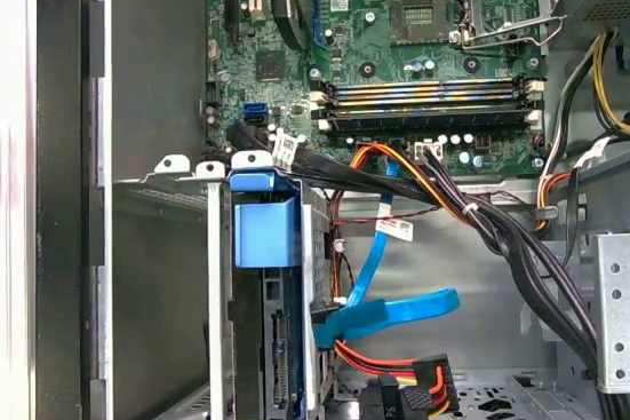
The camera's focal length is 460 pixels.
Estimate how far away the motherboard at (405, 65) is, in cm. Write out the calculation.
Actual span ≈ 24.2 cm
Endpoints: (208, 65), (542, 65)
Apparent span = 542 − 208 = 334 px
Distance from the camera = focal length × actual span / apparent span = 460 × 24.2 / 334 = 33.3 cm
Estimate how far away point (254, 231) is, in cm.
18.5
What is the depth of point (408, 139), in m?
0.315
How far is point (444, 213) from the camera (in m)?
0.339
